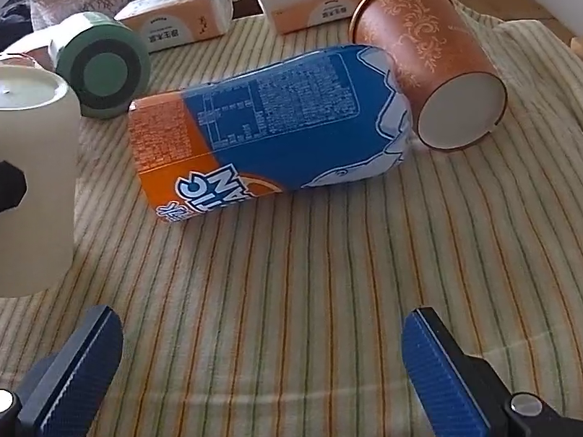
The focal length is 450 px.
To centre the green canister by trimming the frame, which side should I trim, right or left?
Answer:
Right.
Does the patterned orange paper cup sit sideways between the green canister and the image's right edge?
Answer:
Yes.
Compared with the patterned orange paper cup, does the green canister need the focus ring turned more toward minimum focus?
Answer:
No.
